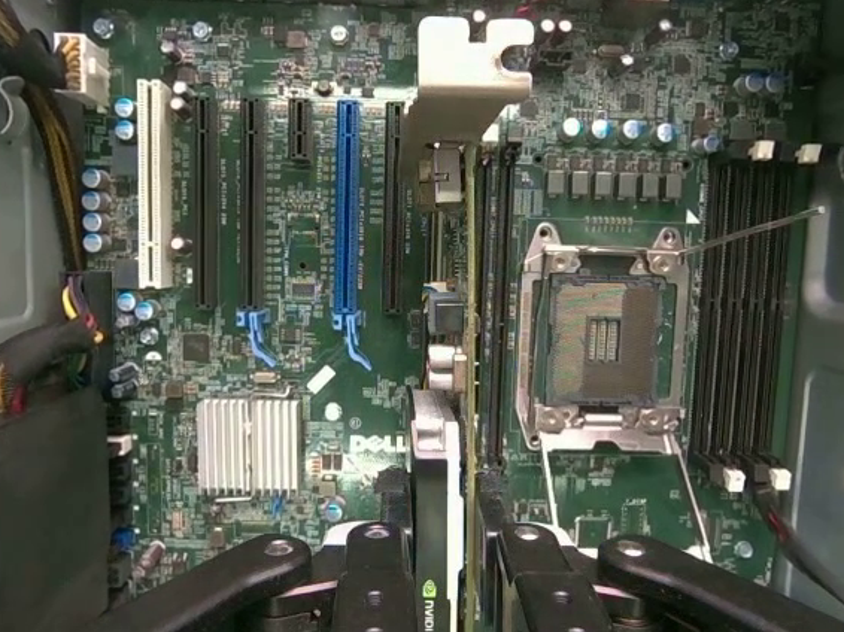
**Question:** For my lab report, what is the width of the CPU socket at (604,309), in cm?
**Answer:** 7.7 centimetres

